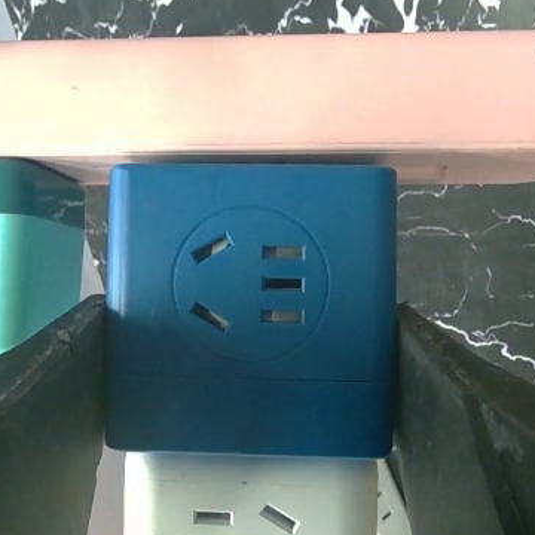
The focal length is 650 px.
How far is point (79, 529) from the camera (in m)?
0.118
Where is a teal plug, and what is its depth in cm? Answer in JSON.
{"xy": [0, 208], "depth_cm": 14.1}
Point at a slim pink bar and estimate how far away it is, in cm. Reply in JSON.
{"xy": [456, 107], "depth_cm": 13.2}
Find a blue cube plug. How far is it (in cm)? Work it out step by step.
Location: (250, 245)
Edges: (249, 454), (253, 165)
Size in pixels = sqrt((253 - 249)^2 + (454 - 165)^2) = 289 px
Actual size ≈ 5.6 cm
Distance = focal length * actual size / size in pixels = 650 * 5.6 / 289 = 12.6 cm
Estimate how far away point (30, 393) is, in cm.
9.3
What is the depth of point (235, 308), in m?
0.127
